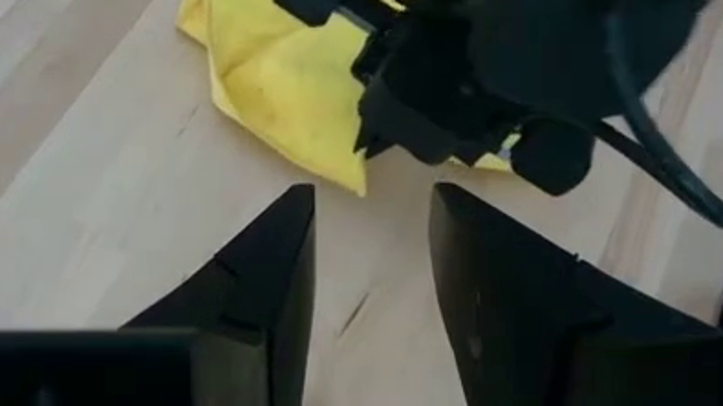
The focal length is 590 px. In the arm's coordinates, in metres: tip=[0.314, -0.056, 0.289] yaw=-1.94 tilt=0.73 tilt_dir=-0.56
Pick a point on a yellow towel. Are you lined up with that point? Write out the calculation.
Yellow towel: pixel (280, 61)
Where the gripper would land if lowered straight down: (253, 306)
Gap right in the picture ≈ 0.013 m
Gap up in the picture ≈ 0.169 m
Picture right, in the arm's axes = (cos(yaw), sin(yaw)) = (cos(-1.94), sin(-1.94)) = (-0.361, -0.933)
Picture up, in the arm's axes = (-sin(yaw), cos(yaw)) = (0.933, -0.361)
Move = gap right * picture right + gap up * picture up = 0.013 * (-0.361, -0.933) + 0.169 * (0.933, -0.361) = (0.153, -0.073) m
New position = tip + move = (0.314, -0.056) + (0.153, -0.073) = (0.467, -0.129) m
Length of the move = sqrt(0.153^2 + (-0.073)^2) = 0.170 m
Lined up (within 0.02 m)? 0.170 >= 0.02, so no
